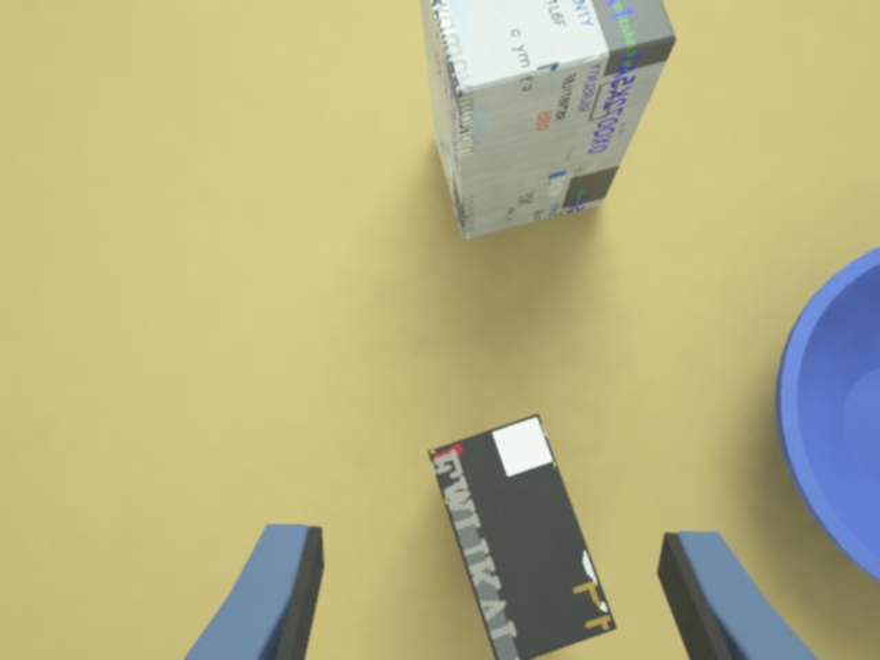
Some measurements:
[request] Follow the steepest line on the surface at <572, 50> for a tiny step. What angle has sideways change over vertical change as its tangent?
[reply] 90°
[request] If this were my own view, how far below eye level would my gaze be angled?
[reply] 77°
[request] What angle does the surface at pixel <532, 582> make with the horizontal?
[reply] 0°
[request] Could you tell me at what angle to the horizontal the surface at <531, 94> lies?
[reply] 90°
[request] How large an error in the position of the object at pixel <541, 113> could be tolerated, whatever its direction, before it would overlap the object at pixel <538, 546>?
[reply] 7.5 centimeters
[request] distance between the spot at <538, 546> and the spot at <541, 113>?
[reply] 10.7 centimeters
